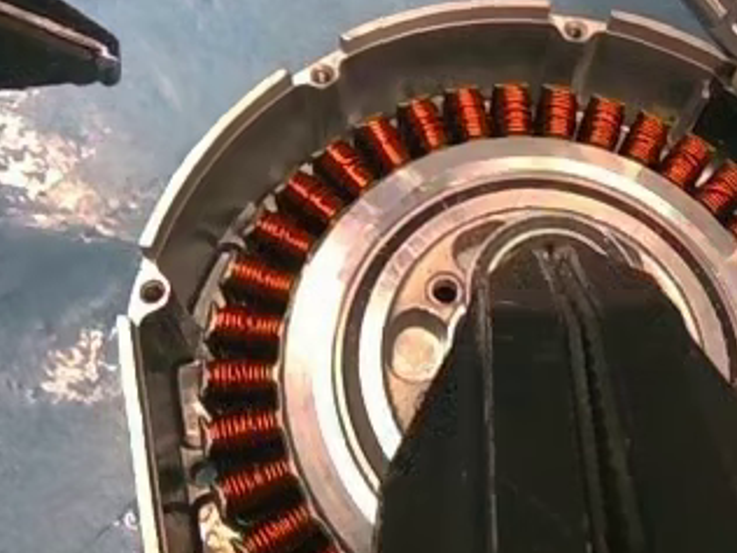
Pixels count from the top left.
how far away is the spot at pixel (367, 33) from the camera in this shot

Depth: 11.7 cm.

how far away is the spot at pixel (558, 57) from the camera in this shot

Depth: 12.4 cm.

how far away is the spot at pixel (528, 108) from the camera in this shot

Depth: 12.3 cm.

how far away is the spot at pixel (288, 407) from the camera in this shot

Depth: 10.7 cm.

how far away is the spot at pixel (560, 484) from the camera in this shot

Depth: 6.1 cm.

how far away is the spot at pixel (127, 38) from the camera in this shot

Depth: 15.5 cm.

